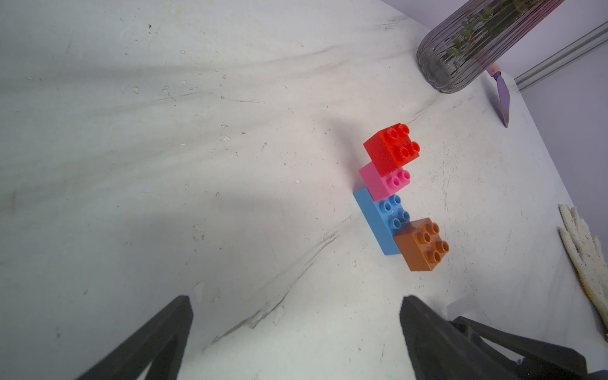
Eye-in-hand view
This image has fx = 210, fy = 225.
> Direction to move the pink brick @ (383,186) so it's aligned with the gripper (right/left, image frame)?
Left.
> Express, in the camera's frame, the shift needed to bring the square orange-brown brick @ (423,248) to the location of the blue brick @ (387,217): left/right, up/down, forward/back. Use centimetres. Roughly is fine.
Left by 2 cm, up by 2 cm and forward by 2 cm.
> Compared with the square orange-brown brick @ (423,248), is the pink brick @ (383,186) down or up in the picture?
Up.
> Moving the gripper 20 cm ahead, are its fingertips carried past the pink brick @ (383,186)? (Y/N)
Y.
